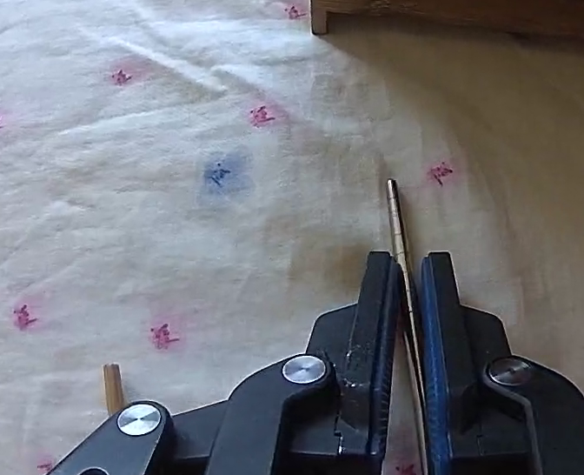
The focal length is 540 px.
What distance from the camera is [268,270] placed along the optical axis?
0.429 feet

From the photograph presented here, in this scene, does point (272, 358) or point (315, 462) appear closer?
point (315, 462)

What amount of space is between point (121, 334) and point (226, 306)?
0.089 ft

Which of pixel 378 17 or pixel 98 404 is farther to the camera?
pixel 378 17

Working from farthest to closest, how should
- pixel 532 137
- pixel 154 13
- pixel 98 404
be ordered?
pixel 154 13
pixel 532 137
pixel 98 404

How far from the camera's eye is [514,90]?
14.8 centimetres

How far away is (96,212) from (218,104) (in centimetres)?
4.6

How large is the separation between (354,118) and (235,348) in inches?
2.75

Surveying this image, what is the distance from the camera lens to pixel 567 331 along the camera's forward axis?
4.74 inches

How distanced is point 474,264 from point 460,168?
28mm

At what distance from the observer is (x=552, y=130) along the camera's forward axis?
0.142 meters

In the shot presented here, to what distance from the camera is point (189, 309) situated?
12.8cm

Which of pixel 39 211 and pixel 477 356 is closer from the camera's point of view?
pixel 477 356

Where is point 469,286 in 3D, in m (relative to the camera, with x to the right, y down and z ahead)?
(0.043, 0.013, 0.126)

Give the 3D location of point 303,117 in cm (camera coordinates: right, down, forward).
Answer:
(0.3, -3.3, 14.6)

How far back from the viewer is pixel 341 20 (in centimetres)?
16.0

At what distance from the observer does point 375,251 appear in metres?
0.129

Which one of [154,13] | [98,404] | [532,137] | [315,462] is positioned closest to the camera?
[315,462]

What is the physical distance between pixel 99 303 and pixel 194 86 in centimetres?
6.7

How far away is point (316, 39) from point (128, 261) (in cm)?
8.7

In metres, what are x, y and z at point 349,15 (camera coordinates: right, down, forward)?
(0.017, -0.070, 0.160)

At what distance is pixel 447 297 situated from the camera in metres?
0.099

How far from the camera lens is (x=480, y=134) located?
14.3cm
